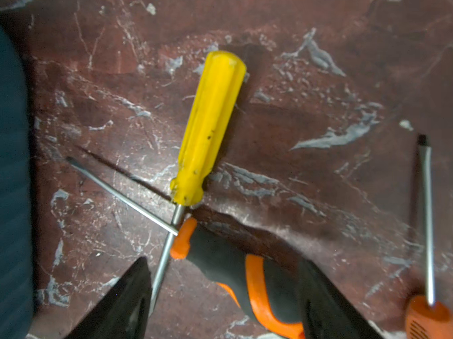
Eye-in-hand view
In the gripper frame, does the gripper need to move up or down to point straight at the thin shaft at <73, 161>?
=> up
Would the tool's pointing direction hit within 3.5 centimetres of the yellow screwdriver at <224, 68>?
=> nope
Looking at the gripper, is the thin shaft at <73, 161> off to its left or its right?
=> left
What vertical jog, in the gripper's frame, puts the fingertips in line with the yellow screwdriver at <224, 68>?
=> up by 7.3 centimetres
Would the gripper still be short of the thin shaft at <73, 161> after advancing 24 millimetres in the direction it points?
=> yep
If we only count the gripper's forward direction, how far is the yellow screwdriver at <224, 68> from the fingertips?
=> about 2.9 centimetres
